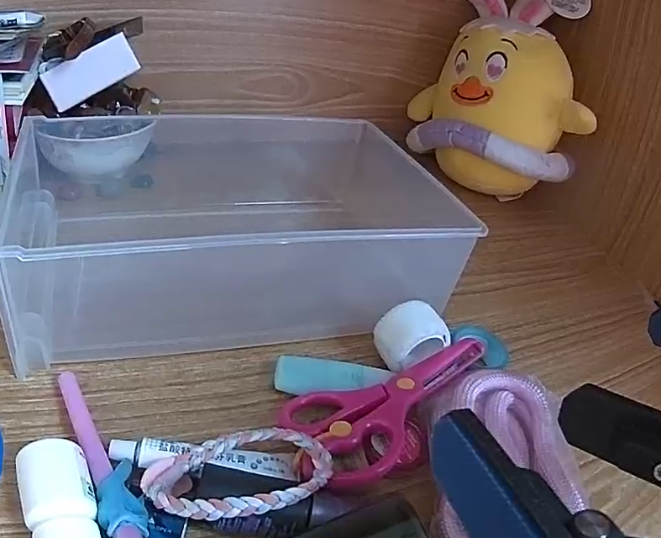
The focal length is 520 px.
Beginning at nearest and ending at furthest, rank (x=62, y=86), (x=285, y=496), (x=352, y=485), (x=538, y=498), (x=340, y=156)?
1. (x=538, y=498)
2. (x=285, y=496)
3. (x=352, y=485)
4. (x=62, y=86)
5. (x=340, y=156)

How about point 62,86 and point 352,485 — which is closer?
point 352,485

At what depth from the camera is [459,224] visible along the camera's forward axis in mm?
302

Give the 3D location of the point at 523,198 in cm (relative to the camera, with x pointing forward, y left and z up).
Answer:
(53.1, -21.3, 7.4)

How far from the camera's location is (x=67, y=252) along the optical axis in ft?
0.624

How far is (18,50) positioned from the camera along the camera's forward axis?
28.6 centimetres

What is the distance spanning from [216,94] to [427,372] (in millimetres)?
333

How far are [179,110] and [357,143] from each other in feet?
0.575

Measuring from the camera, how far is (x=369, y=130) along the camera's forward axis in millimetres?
387

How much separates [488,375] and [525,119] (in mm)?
269

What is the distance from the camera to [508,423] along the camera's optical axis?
24.6cm

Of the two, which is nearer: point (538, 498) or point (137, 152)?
point (538, 498)

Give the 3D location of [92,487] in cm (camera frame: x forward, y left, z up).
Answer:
(16.8, 8.7, -8.5)

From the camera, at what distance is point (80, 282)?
0.660 ft

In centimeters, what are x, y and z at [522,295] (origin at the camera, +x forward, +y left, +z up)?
(37.8, -14.9, -2.0)

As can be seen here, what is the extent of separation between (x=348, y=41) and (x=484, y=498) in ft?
1.564

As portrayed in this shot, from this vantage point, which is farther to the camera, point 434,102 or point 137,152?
point 434,102

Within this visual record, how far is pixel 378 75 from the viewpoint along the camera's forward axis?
0.520 meters

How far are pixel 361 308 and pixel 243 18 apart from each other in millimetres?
299

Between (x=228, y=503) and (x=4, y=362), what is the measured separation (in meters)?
0.145

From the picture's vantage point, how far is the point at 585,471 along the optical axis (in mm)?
250

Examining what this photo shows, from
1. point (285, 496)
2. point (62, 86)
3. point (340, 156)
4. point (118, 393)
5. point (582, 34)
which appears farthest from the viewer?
point (582, 34)

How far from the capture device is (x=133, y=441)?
0.688 feet
